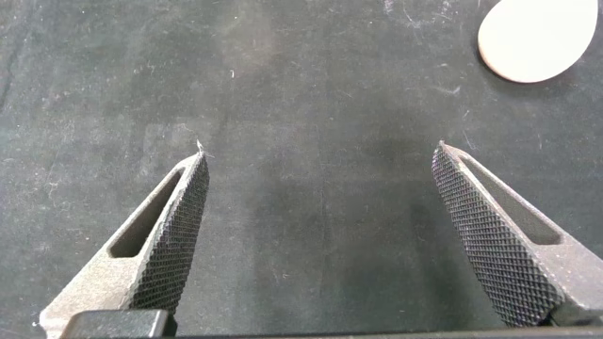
direct distance the surface at <529, 286>–the surface at <97, 188> (metres)	0.233
the surface at <65, 154> camera range (metres)	0.215
the surface at <575, 253> distance from viewpoint (metres)	0.077
the surface at <97, 188> z-depth (metres)	0.205
shallower of the surface at <504, 239> and the surface at <252, 186>	surface at <504, 239>
more remote of the surface at <529, 286> and the surface at <26, 263>	surface at <26, 263>
